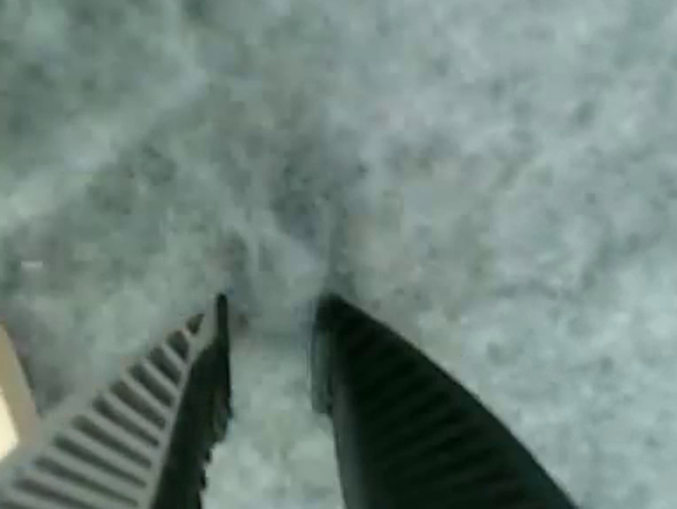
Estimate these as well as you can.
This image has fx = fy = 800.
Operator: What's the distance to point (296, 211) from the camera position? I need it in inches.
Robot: 4.0
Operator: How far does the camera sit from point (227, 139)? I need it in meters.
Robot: 0.097
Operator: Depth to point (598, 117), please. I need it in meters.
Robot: 0.098
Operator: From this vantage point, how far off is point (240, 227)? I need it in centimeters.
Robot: 10.3
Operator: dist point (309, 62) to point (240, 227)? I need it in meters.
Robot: 0.024
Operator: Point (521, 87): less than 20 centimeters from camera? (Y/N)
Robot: Y
